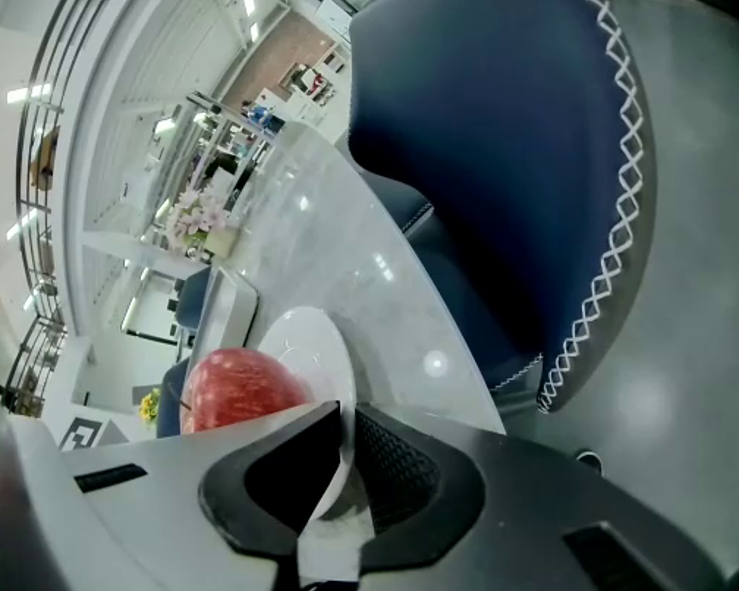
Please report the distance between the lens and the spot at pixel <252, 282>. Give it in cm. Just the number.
31.4
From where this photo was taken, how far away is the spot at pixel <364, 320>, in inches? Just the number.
5.5
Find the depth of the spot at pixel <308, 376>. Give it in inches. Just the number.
5.7
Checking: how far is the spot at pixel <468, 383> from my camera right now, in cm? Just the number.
9.0
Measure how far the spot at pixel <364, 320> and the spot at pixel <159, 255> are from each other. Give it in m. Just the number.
3.416
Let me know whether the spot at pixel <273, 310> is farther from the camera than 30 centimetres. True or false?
False
